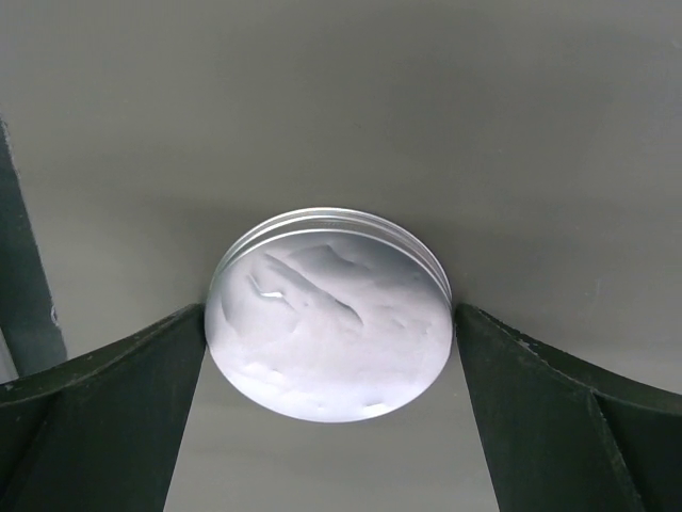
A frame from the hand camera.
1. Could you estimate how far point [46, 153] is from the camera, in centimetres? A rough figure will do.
12 cm
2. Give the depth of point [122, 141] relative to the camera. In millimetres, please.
119 mm
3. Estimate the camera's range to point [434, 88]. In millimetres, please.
112 mm
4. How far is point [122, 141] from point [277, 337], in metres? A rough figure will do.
0.07 m
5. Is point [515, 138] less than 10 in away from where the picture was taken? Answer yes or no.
yes
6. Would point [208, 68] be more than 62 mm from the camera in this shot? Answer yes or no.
yes
